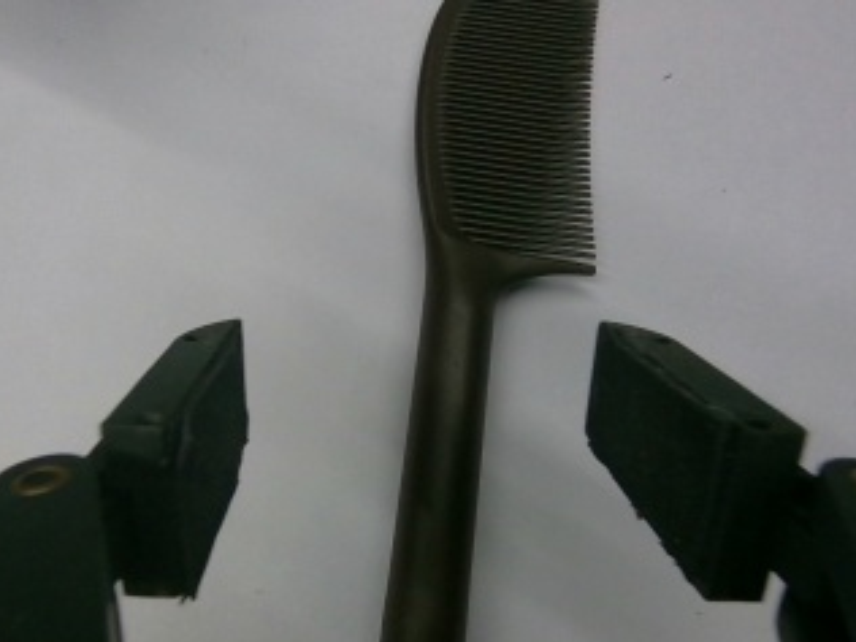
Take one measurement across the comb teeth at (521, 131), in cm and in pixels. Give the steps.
True size ≈ 4.6 cm
Edge pixels: (437, 130), (588, 132)
Size in pixels = √((588 - 437)² + (132 - 130)²) = 151 px
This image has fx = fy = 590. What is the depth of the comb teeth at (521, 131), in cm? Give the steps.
Depth = focal length · true size / size in pixels = 590 · 4.6 / 151 = 18.0 cm
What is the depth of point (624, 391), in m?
0.091
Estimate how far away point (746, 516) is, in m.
0.070
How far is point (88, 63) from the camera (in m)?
0.191
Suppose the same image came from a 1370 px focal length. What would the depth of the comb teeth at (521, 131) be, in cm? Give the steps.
Depth = focal length · true size / size in pixels = 1370 · 4.6 / 151 = 41.7 cm
